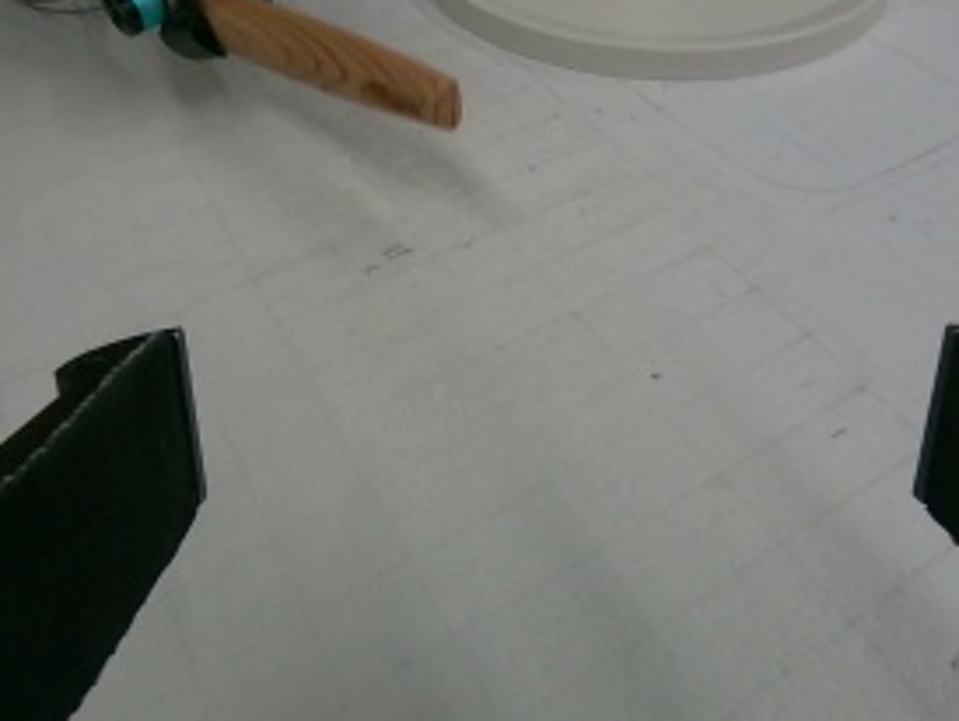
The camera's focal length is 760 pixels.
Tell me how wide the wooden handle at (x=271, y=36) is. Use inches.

0.6

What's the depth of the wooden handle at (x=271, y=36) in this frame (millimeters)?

237

